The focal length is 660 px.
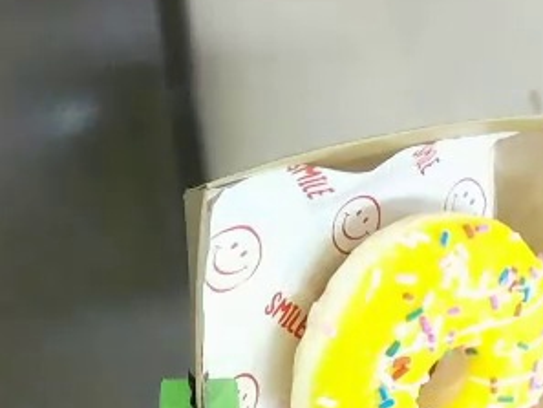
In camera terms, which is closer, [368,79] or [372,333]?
[372,333]

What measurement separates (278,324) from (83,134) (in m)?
0.269

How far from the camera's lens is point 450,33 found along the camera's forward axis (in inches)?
17.48

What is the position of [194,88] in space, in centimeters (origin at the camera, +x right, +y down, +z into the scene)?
(-4.8, -7.3, 41.4)

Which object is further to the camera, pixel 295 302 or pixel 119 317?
pixel 119 317

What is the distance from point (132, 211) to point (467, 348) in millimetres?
278

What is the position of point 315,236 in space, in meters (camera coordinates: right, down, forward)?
(0.011, 0.008, 0.171)

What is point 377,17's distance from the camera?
1.411ft

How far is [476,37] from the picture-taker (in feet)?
1.471

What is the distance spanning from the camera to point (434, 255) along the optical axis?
17.4 centimetres

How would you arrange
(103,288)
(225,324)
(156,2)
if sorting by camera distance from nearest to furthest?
1. (225,324)
2. (156,2)
3. (103,288)

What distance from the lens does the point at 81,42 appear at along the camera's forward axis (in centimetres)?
38.9

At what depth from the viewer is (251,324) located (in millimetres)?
169

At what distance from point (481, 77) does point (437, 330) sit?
323 mm

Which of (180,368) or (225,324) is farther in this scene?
(180,368)

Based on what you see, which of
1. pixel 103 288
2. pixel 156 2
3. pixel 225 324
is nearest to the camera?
pixel 225 324

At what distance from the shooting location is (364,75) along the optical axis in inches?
17.20

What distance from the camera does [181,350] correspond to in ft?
1.473

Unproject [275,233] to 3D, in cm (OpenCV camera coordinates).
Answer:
(0.1, 0.7, 16.6)

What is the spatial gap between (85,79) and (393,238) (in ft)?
0.923

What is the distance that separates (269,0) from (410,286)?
28.6cm

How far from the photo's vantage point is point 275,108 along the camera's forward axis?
1.407ft

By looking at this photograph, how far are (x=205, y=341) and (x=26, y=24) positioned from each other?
292 millimetres
